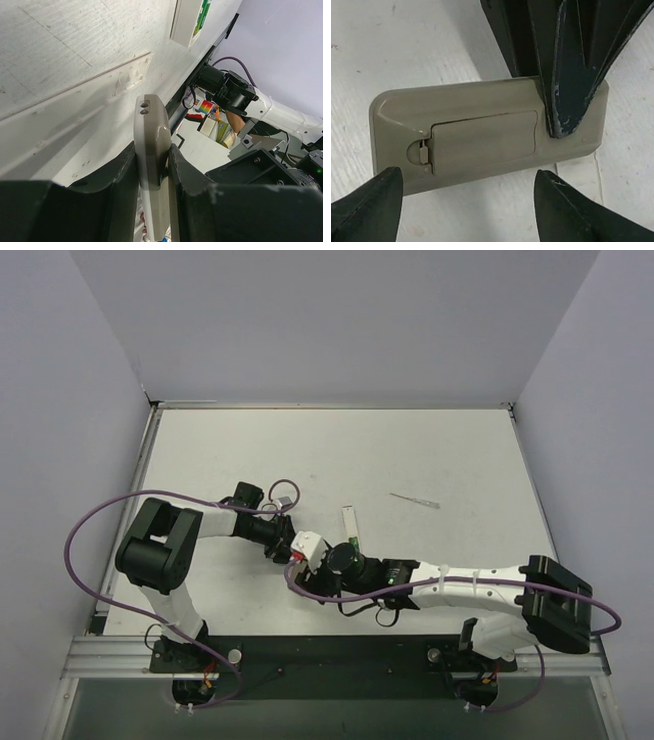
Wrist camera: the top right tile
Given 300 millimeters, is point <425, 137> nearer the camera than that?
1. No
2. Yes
2
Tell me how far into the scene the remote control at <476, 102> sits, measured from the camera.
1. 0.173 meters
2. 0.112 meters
1
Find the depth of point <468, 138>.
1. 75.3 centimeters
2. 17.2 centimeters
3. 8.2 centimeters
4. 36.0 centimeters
2
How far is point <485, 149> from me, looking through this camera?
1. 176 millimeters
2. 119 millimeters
1
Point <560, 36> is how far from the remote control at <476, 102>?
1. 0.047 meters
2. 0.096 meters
1
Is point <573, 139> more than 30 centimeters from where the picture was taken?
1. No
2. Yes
1
